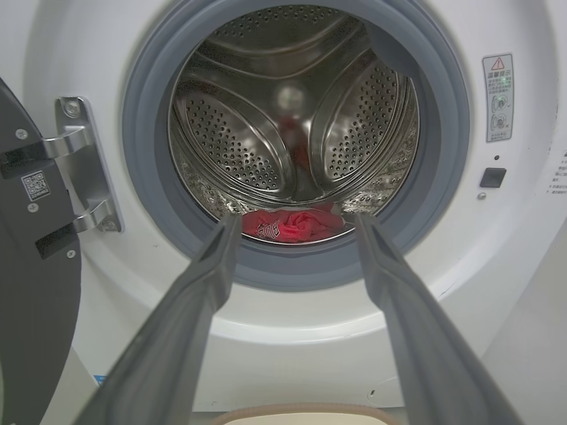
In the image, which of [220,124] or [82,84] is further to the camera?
[220,124]

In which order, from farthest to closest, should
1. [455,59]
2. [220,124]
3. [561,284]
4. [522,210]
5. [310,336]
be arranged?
1. [561,284]
2. [220,124]
3. [310,336]
4. [522,210]
5. [455,59]

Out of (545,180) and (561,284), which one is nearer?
(545,180)

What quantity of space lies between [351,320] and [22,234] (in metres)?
0.374

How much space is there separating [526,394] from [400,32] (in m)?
0.735

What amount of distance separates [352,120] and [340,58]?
13.8cm

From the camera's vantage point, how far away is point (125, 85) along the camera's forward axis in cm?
26.0

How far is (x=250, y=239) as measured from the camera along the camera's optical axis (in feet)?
1.467

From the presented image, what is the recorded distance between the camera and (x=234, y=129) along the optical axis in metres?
0.674

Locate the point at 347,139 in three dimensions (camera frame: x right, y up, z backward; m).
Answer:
(0.153, 0.175, -0.683)

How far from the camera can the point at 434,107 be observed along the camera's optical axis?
0.267 m

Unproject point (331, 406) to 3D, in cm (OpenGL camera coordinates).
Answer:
(6.8, -27.7, -41.1)

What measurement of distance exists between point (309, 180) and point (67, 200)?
544 mm

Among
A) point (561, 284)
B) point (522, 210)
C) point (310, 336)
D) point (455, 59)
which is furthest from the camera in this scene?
point (561, 284)

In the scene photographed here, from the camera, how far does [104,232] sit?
33.7 cm

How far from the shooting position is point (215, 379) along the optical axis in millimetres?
458

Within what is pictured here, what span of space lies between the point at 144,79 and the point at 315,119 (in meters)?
0.451

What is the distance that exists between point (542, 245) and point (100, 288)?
527mm

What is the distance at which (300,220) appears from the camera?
475 millimetres

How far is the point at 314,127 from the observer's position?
661mm

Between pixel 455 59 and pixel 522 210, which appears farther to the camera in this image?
pixel 522 210

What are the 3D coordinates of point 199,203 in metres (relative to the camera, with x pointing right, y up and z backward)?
(-0.118, 0.012, -0.418)

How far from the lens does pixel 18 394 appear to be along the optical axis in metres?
0.254
